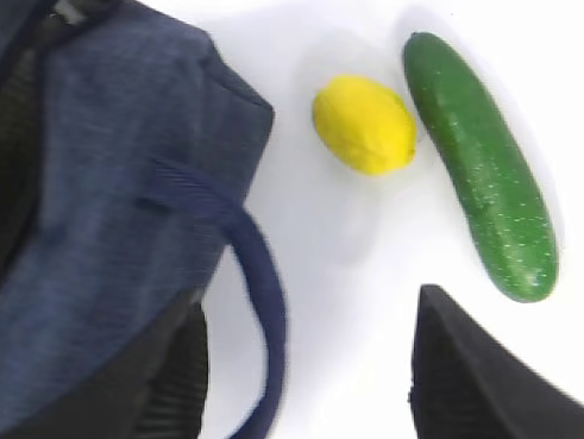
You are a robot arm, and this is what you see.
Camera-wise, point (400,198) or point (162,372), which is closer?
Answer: Point (162,372).
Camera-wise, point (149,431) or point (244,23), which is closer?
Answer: Point (149,431).
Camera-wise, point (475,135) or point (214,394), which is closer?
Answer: Point (475,135).
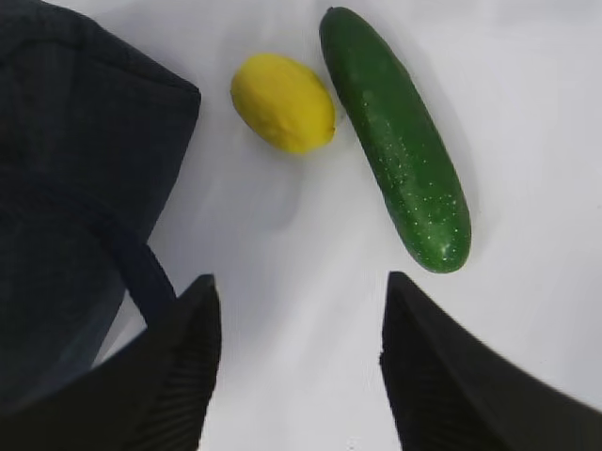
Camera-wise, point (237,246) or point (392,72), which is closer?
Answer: Point (392,72).
